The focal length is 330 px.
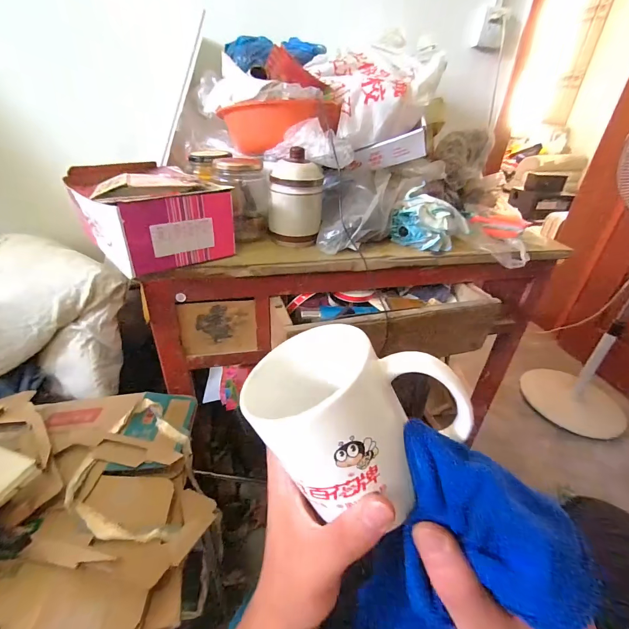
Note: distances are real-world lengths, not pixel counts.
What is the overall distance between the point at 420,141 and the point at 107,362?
785mm

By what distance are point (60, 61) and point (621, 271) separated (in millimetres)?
2168

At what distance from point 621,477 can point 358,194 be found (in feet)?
5.108

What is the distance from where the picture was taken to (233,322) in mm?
603

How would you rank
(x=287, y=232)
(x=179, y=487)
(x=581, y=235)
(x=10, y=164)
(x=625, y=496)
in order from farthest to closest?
(x=581, y=235) → (x=625, y=496) → (x=10, y=164) → (x=287, y=232) → (x=179, y=487)

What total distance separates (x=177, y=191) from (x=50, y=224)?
0.859 meters

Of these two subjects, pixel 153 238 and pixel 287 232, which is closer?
pixel 153 238

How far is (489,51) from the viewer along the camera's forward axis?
36.40 inches

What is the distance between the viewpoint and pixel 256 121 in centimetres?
64.0

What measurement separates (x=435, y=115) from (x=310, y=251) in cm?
52.6

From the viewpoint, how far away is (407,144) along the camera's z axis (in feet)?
2.083

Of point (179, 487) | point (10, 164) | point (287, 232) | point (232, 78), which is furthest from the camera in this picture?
point (10, 164)

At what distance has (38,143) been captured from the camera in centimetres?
97.6

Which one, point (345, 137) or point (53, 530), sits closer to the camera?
point (53, 530)

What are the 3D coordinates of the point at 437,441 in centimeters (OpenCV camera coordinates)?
(6.7, 6.9, 18.1)

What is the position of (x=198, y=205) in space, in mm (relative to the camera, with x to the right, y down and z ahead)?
(-167, -158, 483)

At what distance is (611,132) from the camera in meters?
1.441

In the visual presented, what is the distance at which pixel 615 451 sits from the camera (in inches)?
52.13

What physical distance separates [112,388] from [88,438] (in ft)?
0.769

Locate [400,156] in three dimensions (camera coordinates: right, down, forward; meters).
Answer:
(0.167, -0.309, 0.651)

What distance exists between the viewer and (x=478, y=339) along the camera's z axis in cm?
65.9

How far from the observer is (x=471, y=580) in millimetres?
165

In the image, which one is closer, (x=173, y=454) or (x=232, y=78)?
(x=173, y=454)
